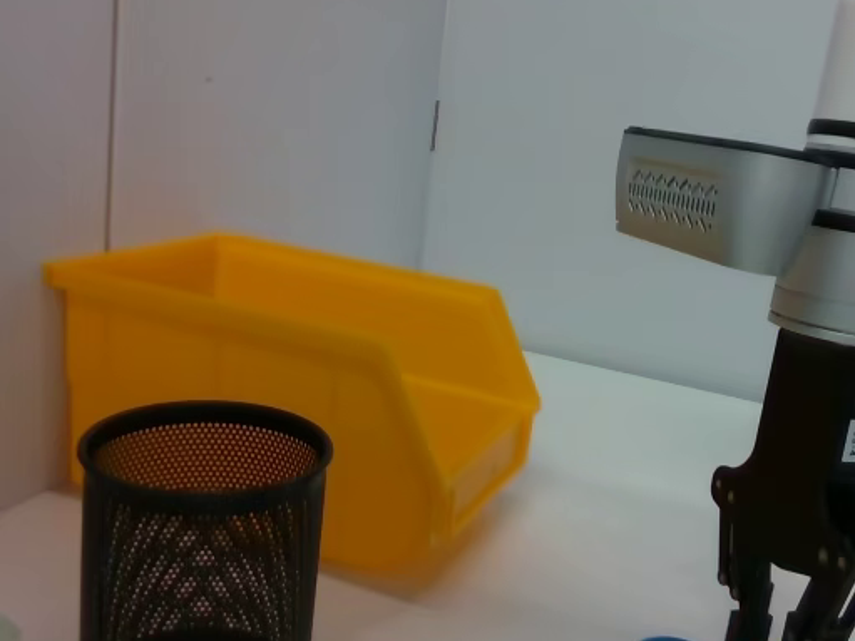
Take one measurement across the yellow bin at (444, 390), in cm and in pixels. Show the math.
Real size ≈ 23.9 cm
Edges: (67, 358), (526, 450)
Apparent size = sqrt((526 - 67)^2 + (450 - 358)^2) = 468 px
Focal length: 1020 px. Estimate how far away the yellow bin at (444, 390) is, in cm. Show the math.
Depth = focal length * real size / apparent size = 1020 * 23.9 / 468 = 52.1 cm
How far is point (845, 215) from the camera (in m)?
0.373
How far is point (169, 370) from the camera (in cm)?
48.7
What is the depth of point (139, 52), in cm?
52.7
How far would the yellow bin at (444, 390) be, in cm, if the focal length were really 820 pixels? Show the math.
Depth = focal length * real size / apparent size = 820 * 23.9 / 468 = 41.9 cm
